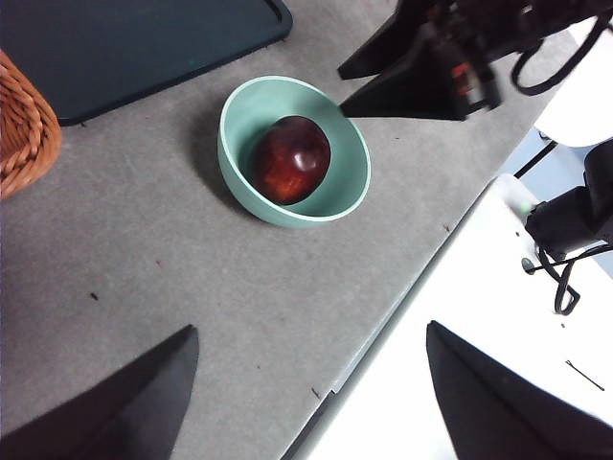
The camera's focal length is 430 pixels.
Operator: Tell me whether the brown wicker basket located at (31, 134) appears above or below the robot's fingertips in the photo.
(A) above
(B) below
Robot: A
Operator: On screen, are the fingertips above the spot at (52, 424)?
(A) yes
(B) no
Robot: A
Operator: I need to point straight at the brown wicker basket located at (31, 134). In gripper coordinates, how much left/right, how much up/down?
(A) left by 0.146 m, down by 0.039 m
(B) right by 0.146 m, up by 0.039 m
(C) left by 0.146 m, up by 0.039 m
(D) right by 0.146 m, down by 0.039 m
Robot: C
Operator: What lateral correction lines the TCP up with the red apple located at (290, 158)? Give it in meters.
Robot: left by 0.018 m
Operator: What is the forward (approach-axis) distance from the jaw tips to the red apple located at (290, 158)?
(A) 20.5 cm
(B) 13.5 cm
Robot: A
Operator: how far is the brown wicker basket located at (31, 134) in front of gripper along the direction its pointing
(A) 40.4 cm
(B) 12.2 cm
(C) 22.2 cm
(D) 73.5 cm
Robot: B
